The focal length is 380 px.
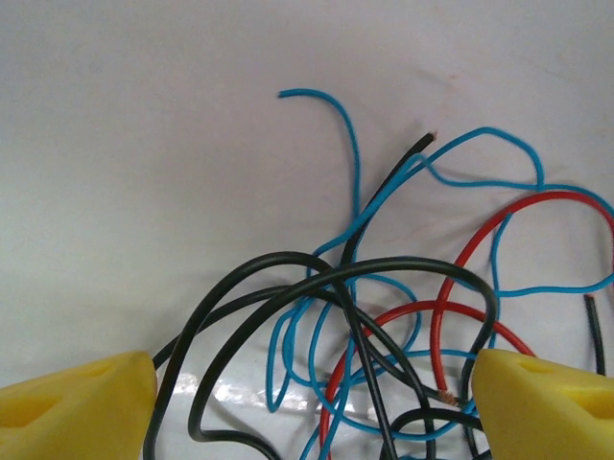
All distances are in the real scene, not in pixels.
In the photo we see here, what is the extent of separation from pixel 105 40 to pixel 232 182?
0.050 m

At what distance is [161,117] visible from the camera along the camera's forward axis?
10.6 cm

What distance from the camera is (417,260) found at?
10.7 centimetres

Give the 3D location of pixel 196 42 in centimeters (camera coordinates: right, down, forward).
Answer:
(-3.1, -5.3, 10.6)

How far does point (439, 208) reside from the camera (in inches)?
5.21

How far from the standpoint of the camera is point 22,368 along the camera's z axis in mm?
105

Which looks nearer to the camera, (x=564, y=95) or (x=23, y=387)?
(x=23, y=387)

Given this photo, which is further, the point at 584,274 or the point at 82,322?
the point at 584,274

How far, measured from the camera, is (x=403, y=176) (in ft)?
0.414

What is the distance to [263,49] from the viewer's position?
111 millimetres

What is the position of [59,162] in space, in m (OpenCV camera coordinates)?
(-0.067, -0.018, 0.101)

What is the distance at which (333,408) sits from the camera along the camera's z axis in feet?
0.417

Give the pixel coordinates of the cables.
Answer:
[384,261]

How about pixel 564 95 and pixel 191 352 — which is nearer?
pixel 191 352

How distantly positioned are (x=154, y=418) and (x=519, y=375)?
93 millimetres

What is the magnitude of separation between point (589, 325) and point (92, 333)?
0.617 feet

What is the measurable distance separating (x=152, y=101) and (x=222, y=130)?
0.067 ft

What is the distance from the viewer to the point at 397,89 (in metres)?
0.123
